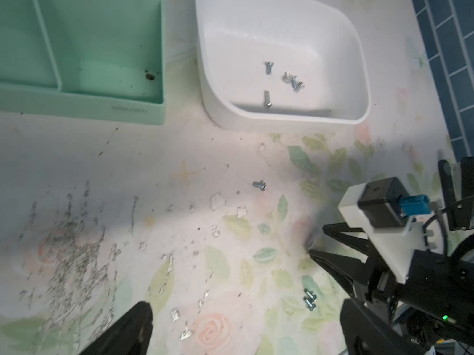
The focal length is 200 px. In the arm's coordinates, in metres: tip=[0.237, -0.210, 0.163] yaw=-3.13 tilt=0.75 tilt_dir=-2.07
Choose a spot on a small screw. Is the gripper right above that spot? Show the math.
Small screw: at (266, 93)
Where the gripper would land: (194, 254)
Offset right in the picture ≈ 0.095 m
Offset up in the picture ≈ 0.214 m
Picture right, in the arm's axes = (cos(yaw), sin(yaw)) = (cos(-3.13), sin(-3.13)) = (-1.000, -0.012)
Picture up, in the arm's axes = (-sin(yaw), cos(yaw)) = (0.012, -1.000)
Move = offset right × picture right + offset up × picture up = 0.095 × (-1.000, -0.012) + 0.214 × (0.012, -1.000) = (-0.092, -0.215) m
Goal = tip + move = (0.237, -0.210) + (-0.092, -0.215) = (0.145, -0.425) m
Distance to move = √((-0.092)² + (-0.215)²) = 0.234 m
Lined up (within 0.02 m)? 0.234 ≥ 0.02, so no
